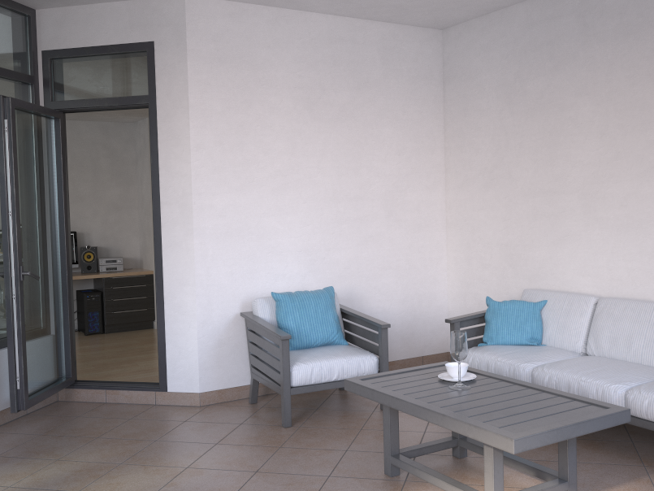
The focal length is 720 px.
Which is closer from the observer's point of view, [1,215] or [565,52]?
[1,215]

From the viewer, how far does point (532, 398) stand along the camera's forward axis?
3.38m

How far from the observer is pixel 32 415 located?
510 cm

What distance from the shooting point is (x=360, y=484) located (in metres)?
3.62

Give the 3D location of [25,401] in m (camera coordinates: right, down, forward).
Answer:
(-1.94, 1.01, 4.71)

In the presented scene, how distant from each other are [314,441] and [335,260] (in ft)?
5.75

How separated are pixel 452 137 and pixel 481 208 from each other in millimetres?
697

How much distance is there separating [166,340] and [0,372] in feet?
3.59

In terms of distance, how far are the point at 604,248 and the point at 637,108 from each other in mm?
945

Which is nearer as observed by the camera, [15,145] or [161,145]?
[15,145]

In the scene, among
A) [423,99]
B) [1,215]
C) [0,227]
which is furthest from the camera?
[423,99]

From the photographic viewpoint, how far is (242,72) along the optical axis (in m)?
5.27

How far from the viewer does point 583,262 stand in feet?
16.4

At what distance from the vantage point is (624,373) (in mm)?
4037

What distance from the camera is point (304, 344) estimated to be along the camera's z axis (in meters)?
4.99

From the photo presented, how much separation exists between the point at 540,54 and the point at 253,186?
2328mm

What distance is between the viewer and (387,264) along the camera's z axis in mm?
5968

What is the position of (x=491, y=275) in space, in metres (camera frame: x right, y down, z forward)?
(1.33, 0.24, 5.81)

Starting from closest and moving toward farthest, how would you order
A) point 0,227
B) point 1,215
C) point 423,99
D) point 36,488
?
point 36,488 → point 1,215 → point 0,227 → point 423,99

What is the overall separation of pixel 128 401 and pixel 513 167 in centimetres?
338

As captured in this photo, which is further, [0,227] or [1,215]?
[0,227]

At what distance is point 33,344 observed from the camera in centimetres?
493

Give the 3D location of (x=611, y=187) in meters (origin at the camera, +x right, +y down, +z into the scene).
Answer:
(1.90, -0.39, 4.76)
